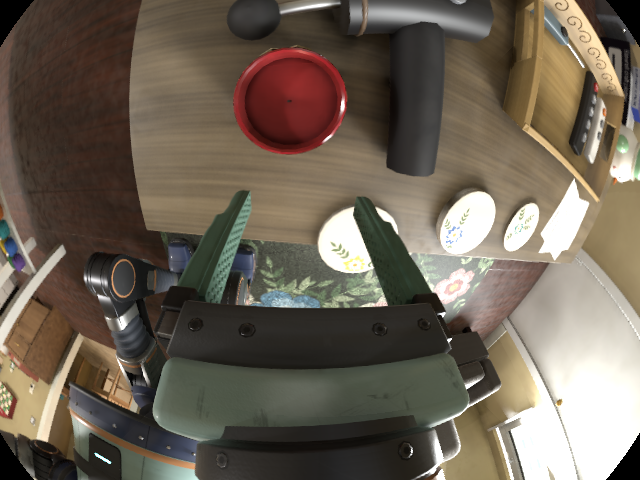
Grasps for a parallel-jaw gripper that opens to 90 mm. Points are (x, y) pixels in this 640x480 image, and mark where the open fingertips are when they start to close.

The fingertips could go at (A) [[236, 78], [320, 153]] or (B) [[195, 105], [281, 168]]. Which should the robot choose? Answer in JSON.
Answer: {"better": "A", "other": "slips"}

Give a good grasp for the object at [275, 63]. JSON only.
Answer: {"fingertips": [[238, 73], [353, 111]]}

